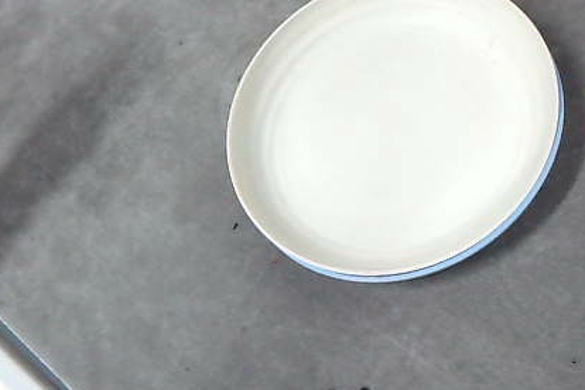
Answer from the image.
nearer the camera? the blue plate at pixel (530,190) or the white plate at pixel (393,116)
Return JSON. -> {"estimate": "blue plate"}
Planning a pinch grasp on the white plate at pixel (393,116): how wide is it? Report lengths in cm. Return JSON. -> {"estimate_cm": 20.0}
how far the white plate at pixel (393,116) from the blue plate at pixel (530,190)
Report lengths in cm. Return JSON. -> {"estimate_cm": 11.1}
